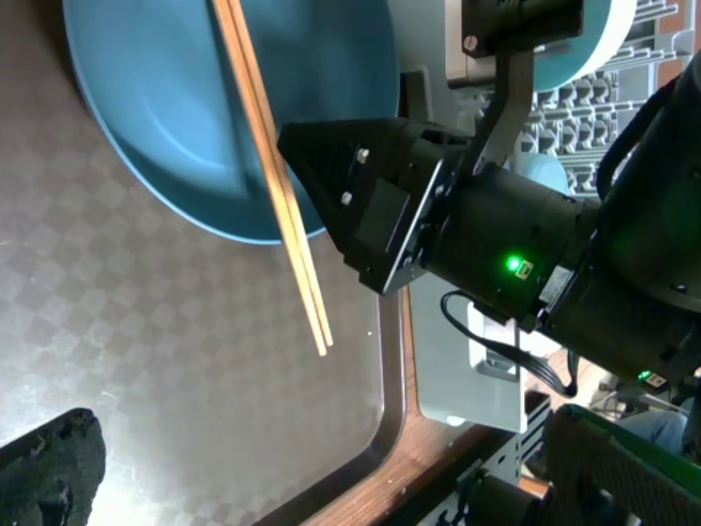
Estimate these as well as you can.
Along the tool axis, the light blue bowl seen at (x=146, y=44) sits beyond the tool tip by 202 millimeters.
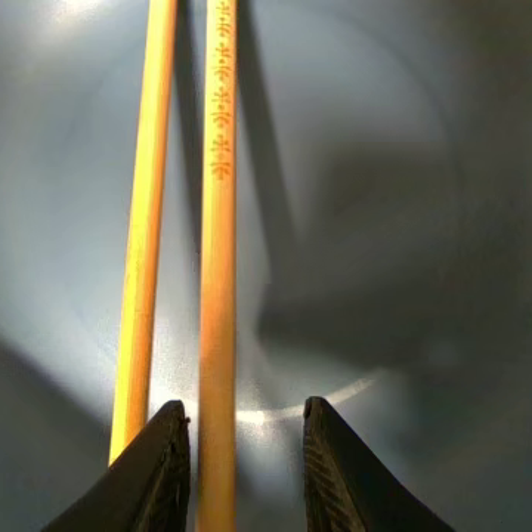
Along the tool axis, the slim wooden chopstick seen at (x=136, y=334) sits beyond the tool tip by 16 millimeters.
